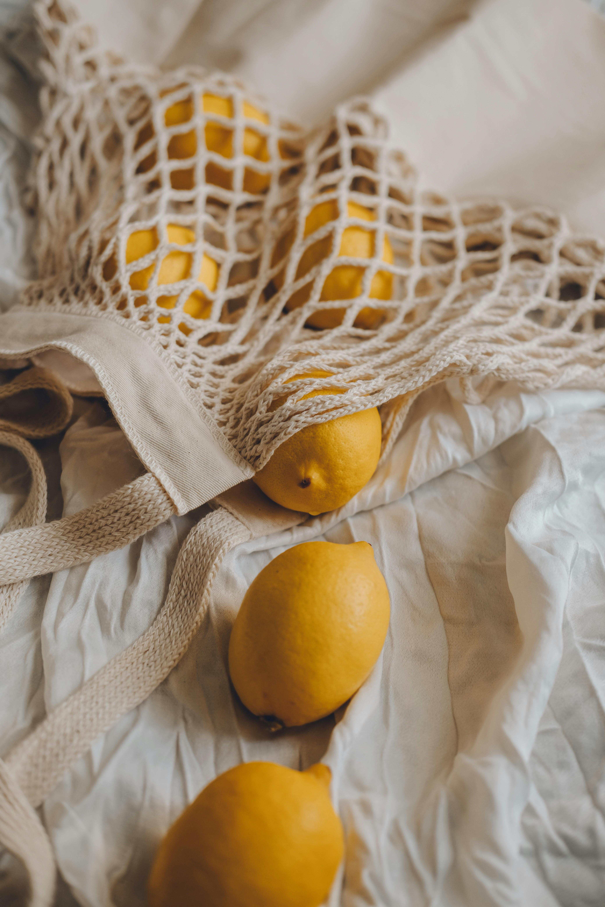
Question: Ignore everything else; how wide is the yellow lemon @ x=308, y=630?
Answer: My estimate is 5.3 cm.

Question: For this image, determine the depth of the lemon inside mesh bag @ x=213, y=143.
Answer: Depth: 39.1 cm.

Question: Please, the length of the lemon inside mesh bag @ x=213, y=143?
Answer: Somewhere around 8.5 cm.

